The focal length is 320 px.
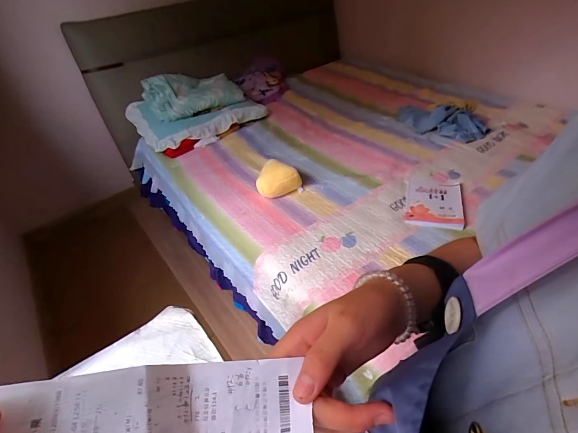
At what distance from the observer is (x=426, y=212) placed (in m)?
1.237

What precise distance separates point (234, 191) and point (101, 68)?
43.27 inches

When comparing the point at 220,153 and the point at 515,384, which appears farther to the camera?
the point at 220,153

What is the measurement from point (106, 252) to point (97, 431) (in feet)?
7.171

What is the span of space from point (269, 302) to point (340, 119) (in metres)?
1.268

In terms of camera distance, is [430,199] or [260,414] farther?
[430,199]

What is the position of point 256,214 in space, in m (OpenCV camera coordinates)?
(-0.135, -0.010, 1.310)

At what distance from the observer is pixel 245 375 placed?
0.206 meters

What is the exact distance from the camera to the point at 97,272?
6.672 ft

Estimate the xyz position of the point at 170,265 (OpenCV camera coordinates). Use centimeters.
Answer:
(-71.6, 29.5, 192.8)

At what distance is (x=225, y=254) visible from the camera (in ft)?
4.526

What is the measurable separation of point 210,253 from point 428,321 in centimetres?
130.4

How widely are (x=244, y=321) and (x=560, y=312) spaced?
1.502 m

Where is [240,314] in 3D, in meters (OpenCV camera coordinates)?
(-0.237, 0.484, 1.568)

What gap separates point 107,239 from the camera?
2.083m

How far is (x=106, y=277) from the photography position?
6.724ft

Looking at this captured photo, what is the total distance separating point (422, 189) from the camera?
139.2 centimetres

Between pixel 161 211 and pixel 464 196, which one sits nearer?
pixel 464 196

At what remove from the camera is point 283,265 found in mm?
1095

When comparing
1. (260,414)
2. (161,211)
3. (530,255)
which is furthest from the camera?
(161,211)

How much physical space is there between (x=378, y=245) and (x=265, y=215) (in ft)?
1.514

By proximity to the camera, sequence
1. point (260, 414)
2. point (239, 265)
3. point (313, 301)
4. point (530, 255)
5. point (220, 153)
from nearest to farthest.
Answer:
point (530, 255) → point (260, 414) → point (313, 301) → point (239, 265) → point (220, 153)

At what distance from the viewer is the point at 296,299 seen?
1.008 meters
